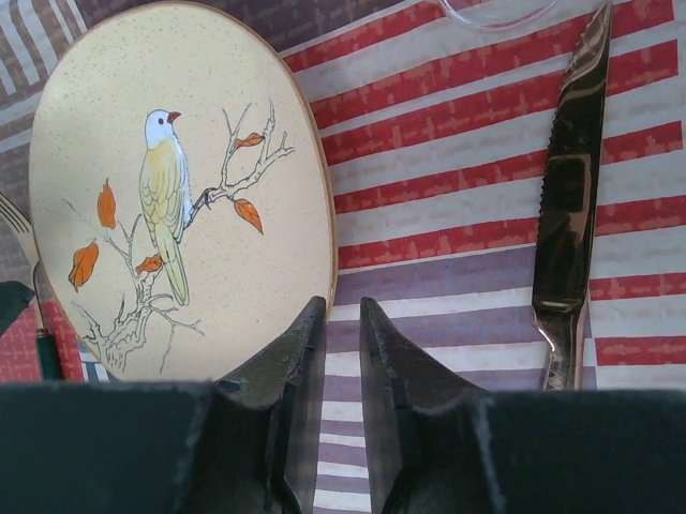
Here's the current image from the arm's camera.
With the knife at (568, 203) as zero, what's the depth of the point at (14, 347) (inches)? Number only.
=> 6.7
Can you estimate how far the knife at (568, 203) is from the point at (114, 26) (inches)? Number only.
=> 8.5
Measure the straight-line distance from the point at (651, 407) to the point at (14, 347). In inches, please. Number only.
=> 16.3
What's the depth of the point at (651, 407) in this frame (inches)? Number only.
=> 1.3
So how far away from us is the point at (375, 230) in this picture (inches)? Number only.
=> 7.5
what depth is the point at (194, 496) at
In inches, please. Number only.
=> 1.2
